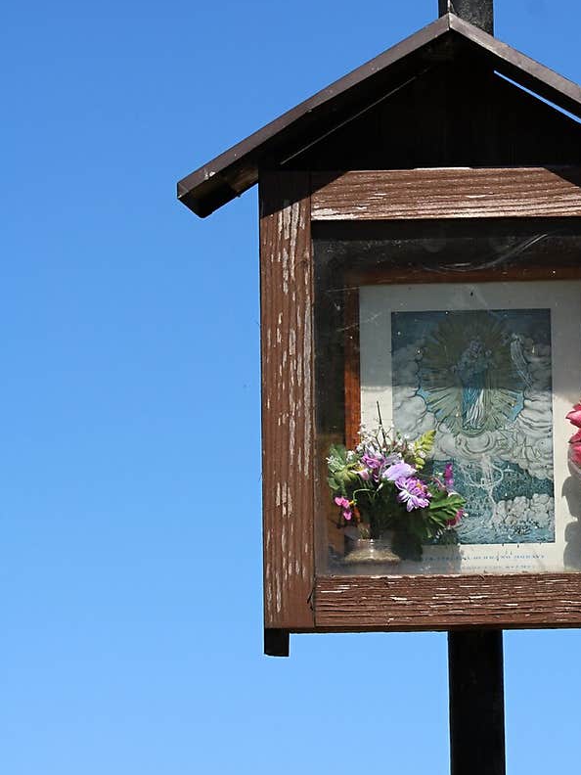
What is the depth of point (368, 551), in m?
5.227
